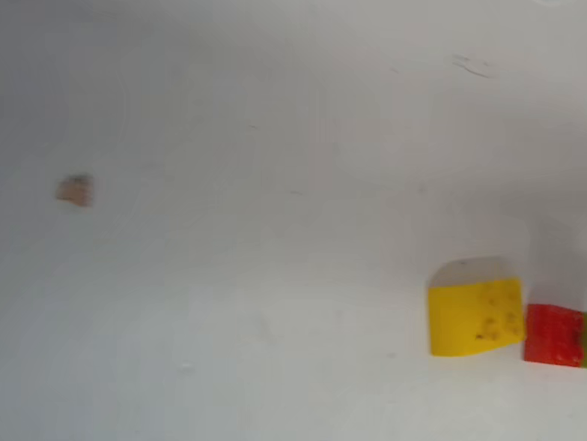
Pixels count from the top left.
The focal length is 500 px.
How far away from the viewer does the point at 427,366 sit, in m?
0.26
From the camera's point of view, is the point at 328,19 more than 0.42m away?
No
Report the depth value at the point at 273,385. [m]
0.22
Work out how far the point at 521,55 is from the camera's viewpoint. [m]
0.32
I'd like the distance from the camera to the point at 262,270. [m]
0.22
